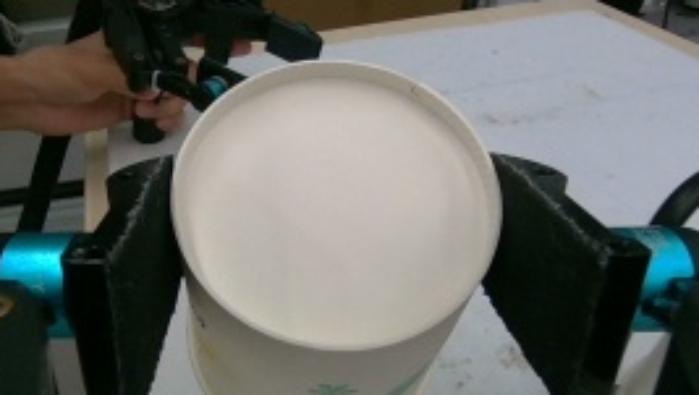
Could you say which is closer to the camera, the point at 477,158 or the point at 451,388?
the point at 477,158

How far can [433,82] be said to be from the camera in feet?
1.64

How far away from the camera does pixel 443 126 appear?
0.11 meters

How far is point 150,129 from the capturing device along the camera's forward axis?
39.6 cm

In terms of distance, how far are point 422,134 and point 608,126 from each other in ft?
1.22

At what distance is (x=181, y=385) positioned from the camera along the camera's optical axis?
241 millimetres

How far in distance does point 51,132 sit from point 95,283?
348 mm

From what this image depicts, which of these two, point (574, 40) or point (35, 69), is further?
point (574, 40)

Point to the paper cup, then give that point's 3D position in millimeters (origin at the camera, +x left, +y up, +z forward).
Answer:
[333, 241], at (3, -7, 95)

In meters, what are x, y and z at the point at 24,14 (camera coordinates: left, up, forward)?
(1.348, 0.765, 2.263)

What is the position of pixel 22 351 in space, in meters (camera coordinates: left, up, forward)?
(0.037, -0.017, 0.059)

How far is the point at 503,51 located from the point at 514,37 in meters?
0.04

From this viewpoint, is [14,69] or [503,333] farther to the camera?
[14,69]

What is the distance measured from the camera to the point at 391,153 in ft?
0.35

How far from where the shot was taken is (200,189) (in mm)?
97

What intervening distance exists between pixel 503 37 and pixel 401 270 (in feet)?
1.75

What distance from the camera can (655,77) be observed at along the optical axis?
0.51 metres

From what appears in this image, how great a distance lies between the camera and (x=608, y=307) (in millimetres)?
79
